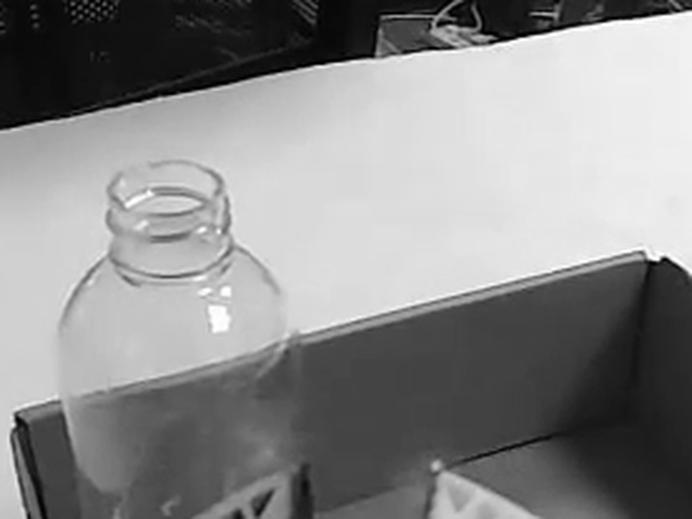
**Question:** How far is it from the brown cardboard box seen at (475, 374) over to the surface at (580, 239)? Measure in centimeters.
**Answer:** 11.0 centimeters.

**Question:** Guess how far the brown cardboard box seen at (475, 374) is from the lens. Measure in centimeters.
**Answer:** 26.2 centimeters.

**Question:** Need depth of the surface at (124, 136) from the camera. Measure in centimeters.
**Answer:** 38.5 centimeters.

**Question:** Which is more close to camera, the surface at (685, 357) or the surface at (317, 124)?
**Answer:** The surface at (685, 357).

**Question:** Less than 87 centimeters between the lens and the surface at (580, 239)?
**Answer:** Yes.

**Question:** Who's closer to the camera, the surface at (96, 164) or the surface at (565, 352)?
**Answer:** The surface at (565, 352).

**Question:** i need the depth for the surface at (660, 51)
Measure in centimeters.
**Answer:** 45.4 centimeters.

